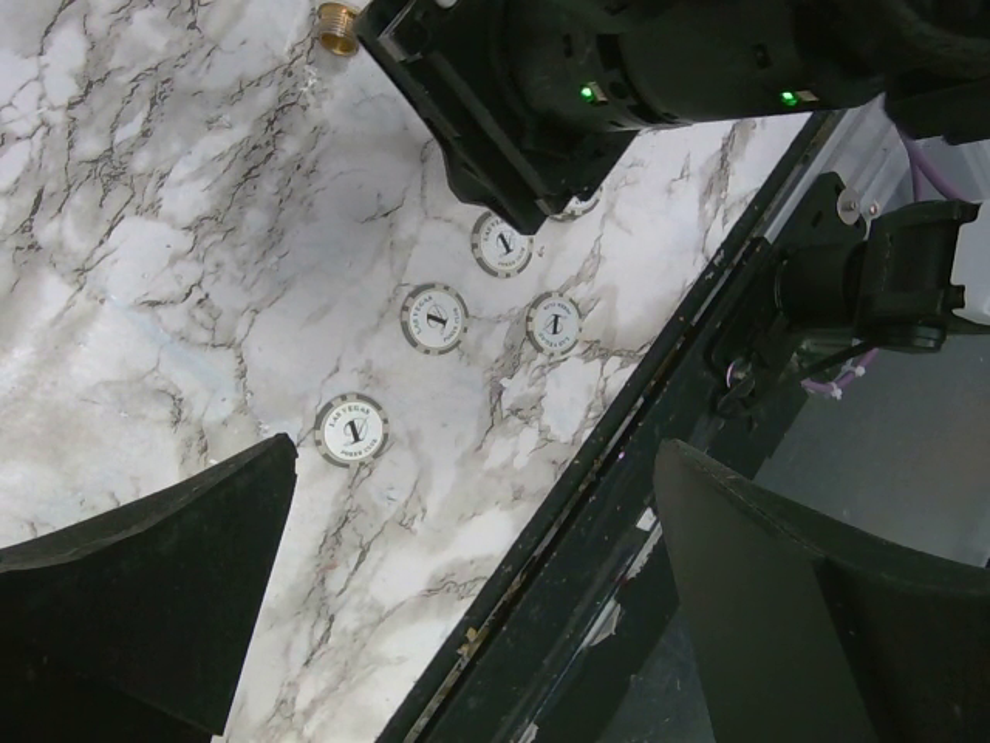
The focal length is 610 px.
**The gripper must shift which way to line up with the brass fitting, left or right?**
left

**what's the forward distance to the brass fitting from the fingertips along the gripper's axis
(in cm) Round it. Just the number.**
23

